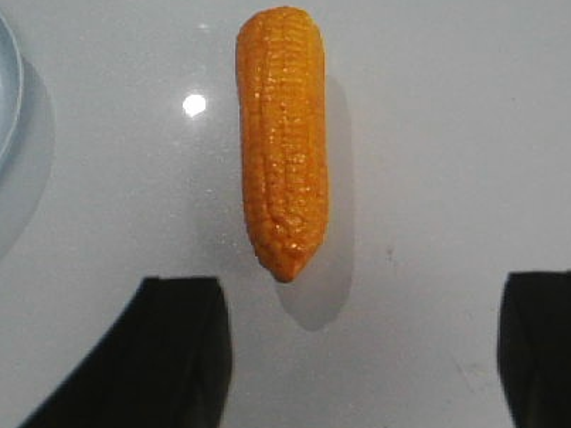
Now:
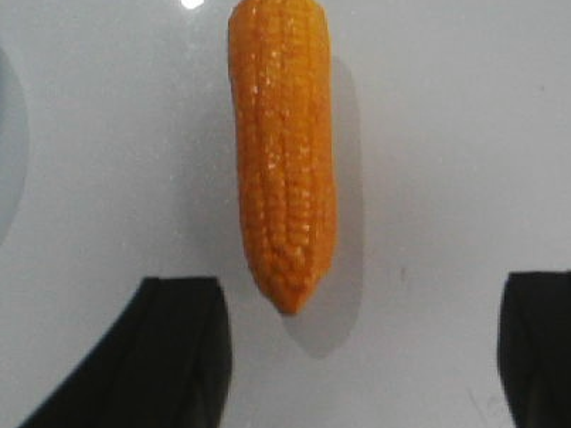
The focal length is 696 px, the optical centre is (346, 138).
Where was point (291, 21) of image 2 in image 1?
[291, 32]
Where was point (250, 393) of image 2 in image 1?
[248, 363]
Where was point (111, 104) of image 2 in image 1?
[129, 113]
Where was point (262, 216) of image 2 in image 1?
[263, 190]
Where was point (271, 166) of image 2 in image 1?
[272, 148]
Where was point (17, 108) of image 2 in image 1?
[45, 117]
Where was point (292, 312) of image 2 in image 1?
[289, 278]
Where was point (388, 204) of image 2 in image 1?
[376, 196]
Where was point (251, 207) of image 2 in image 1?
[253, 184]
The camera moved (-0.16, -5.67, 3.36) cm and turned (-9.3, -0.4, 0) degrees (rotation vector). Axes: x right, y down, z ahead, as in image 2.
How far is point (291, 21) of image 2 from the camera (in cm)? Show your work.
Same point in image 1: (291, 32)
Lens distortion: small
With the camera's turn undone = (291, 32) rotated by (9.3, 0.4, 0) degrees = (294, -88)
Parallax in y = -88 − 21 = -109 px
Pixels from centre = -88 − 138 = -226 px
Depth = (focal length × move down − pixels from centre × move ahead) / parallax = (696 × (-5.67) − (-226) × 3.36) / (-109) = (-3946.32 − (-759.36)) / (-109) = -3186.96 / (-109) = 29.2 cm
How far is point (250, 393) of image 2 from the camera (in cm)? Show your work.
Same point in image 1: (248, 363)
Lens distortion: small
With the camera's turn undone = (248, 363) rotated by (9.3, 0.4, 0) degrees = (257, 243)
Parallax in y = 243 − 393 = -150 px
Pixels from centre = 243 − 138 = 105 px
Depth = (focal length × move down − pixels from centre × move ahead) / parallax = (696 × (-5.67) − 105 × 3.36) / (-150) = (-3946.32 − 352.8) / (-150) = -4299.12 / (-150) = 28.7 cm
